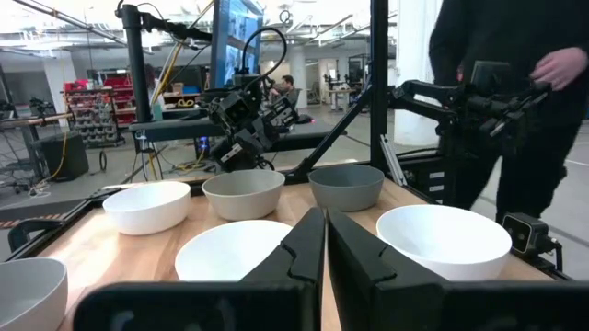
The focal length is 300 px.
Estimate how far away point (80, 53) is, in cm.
395.4
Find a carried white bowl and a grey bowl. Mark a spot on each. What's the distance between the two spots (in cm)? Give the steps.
Carried white bowl: pixel (158, 214), depth ≈ 49.5 cm
Grey bowl: pixel (356, 177), depth ≈ 65.6 cm
Difference across the image ≈ 36.6 cm
Depth difference = 65.6 − 49.5 = 16.1 cm
Total distance = √(difference across the image² + depth difference²) = √(36.6² + 16.1²) = 40.0 cm
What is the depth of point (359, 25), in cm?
406.1
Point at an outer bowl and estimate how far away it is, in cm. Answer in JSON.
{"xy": [246, 202], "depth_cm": 51.6}
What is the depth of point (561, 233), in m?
1.696
